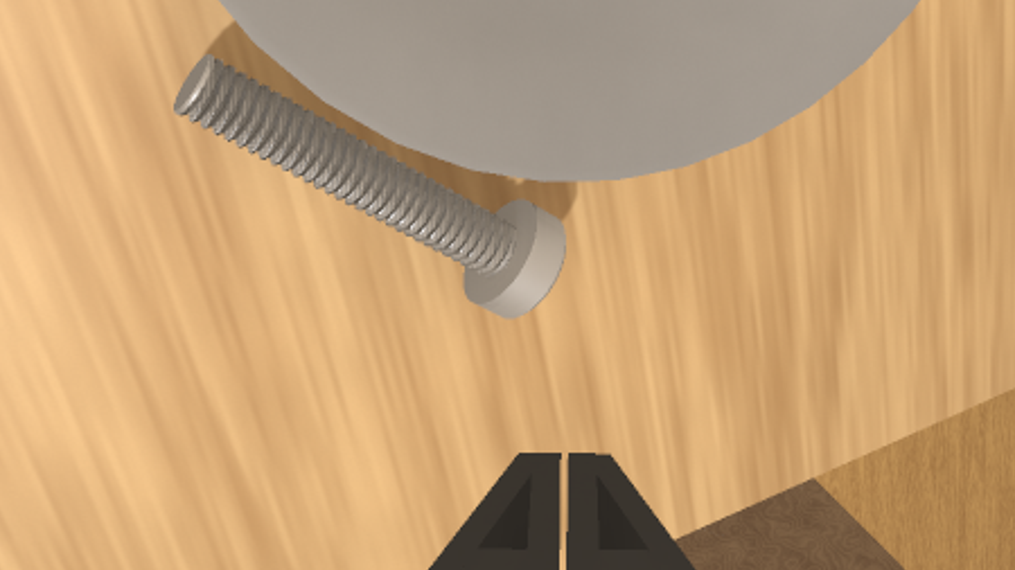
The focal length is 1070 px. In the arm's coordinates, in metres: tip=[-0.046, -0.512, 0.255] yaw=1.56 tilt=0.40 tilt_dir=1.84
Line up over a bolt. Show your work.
Bolt: pixel (384, 188)
Going straight down, the gripper lands at: (310, 90)
Offset right in the image ~ 0.012 m
Offset up in the image ~ -0.020 m
Image right, in the arm's axes = (cos(yaw), sin(yaw)) = (cos(1.56), sin(1.56)) = (0.011, 1.000)
Image up, in the arm's axes = (-sin(yaw), cos(yaw)) = (-1.000, 0.011)
Move = offset right * image right + offset up * image up = 0.012 * (0.011, 1.000) + (-0.020) * (-1.000, 0.011) = (0.020, 0.012) m
New position = tip + move = (-0.046, -0.512) + (0.020, 0.012) = (-0.026, -0.500) m
Distance to move = sqrt(0.020**2 + 0.012**2) = 0.023 m
Lined up already (within 0.02 m)? 0.023 >= 0.02, so no
